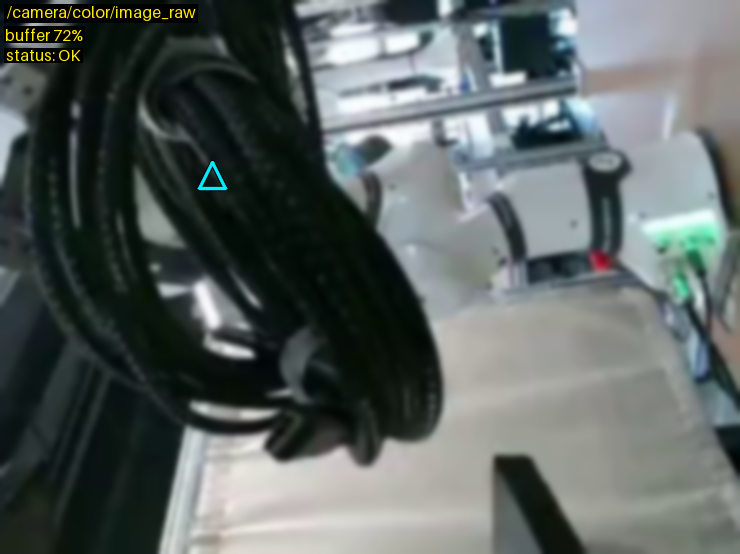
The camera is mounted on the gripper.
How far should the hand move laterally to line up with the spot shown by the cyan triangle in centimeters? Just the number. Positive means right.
-1.7
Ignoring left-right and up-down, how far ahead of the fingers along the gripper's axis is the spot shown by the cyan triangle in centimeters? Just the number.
3.1
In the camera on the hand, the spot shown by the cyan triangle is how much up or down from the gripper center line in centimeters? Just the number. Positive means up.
5.7
